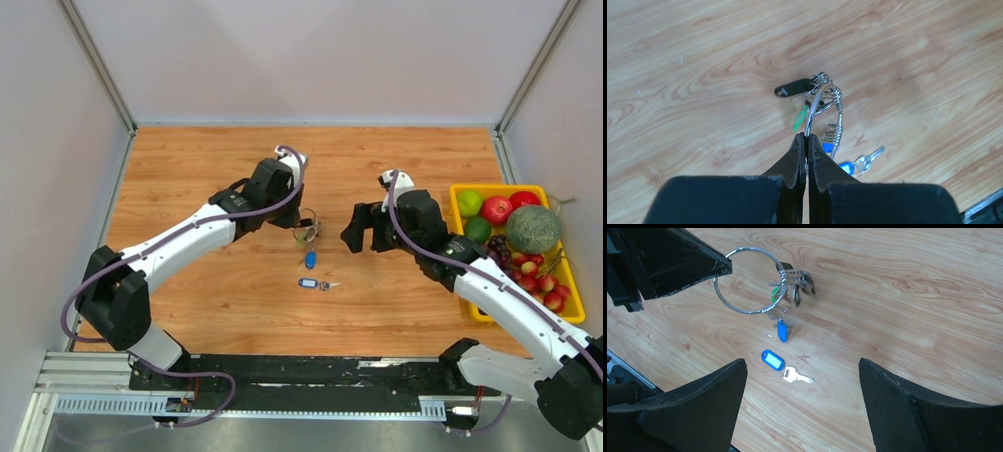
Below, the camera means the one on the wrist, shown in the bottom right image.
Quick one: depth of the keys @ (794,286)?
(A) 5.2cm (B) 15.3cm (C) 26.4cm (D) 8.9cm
(C)
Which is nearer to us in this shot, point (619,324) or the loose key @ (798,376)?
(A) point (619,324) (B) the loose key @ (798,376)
(B)
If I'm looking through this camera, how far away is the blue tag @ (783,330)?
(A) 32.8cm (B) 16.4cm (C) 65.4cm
(A)
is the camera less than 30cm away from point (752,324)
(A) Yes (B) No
(B)
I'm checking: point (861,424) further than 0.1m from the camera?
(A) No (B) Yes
(B)
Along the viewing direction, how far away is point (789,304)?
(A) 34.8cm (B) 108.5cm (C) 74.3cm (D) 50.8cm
(A)
